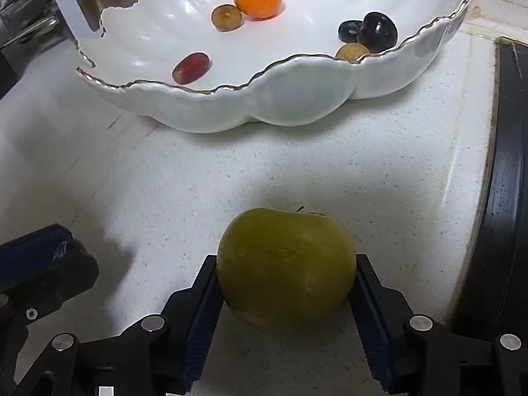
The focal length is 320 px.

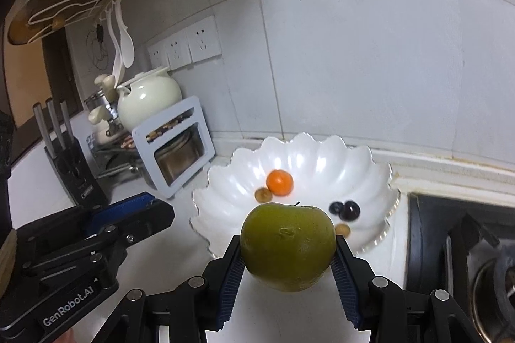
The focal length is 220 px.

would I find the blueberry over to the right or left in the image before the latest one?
right
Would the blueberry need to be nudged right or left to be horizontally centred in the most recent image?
left
